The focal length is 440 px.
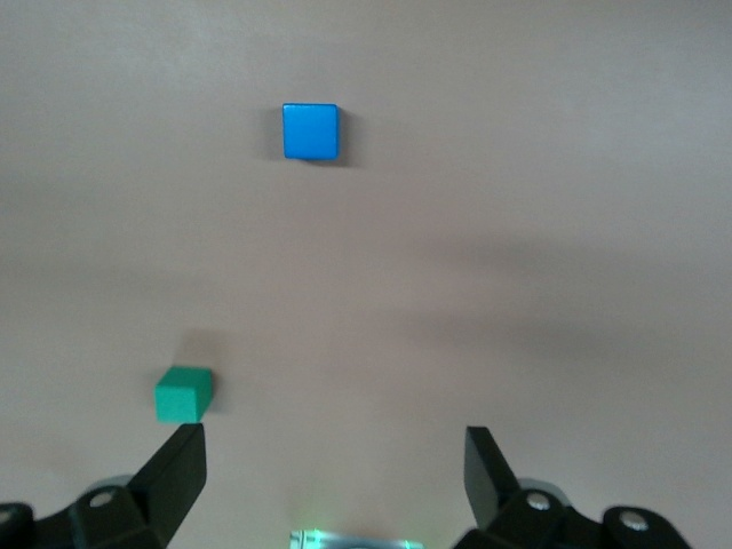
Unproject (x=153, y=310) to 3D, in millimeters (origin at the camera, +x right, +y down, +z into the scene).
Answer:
(-254, 40, 520)

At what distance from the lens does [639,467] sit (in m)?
0.593

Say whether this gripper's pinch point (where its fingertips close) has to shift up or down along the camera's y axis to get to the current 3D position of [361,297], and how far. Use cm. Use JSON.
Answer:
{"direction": "up", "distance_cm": 3.5}

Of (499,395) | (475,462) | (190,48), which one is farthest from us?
(499,395)

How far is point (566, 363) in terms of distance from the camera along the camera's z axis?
21.34 inches

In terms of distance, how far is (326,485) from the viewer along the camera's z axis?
0.603 m

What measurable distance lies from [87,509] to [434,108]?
0.435 meters

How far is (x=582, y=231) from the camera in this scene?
49.0 centimetres

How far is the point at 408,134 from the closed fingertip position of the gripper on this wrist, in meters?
0.363

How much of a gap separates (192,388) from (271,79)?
0.351 m

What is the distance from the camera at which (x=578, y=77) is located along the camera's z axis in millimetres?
440

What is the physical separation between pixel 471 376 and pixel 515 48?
368mm

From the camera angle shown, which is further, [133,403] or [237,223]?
[133,403]

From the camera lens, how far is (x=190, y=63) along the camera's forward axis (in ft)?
1.430

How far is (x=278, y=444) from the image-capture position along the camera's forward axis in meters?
0.581

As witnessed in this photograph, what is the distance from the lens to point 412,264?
502 millimetres

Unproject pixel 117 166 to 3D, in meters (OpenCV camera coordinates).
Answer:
(-0.268, -0.117, 0.467)

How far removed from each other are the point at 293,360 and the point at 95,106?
34.7 centimetres

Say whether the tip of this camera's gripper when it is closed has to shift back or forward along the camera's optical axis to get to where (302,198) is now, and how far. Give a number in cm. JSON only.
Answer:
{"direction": "forward", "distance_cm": 31.5}

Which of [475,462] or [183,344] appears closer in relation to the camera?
[475,462]

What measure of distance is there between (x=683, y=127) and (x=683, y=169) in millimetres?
44

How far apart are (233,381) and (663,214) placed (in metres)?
0.537

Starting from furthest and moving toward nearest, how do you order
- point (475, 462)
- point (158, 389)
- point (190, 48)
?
1. point (158, 389)
2. point (190, 48)
3. point (475, 462)

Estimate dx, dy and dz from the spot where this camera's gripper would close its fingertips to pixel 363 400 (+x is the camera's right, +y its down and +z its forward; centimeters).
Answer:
(0.3, 9.8, 39.5)

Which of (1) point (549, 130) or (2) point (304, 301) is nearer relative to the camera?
(1) point (549, 130)

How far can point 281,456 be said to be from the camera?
23.13 inches

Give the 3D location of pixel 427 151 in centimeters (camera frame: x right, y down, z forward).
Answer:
(6.1, -13.1, 46.3)
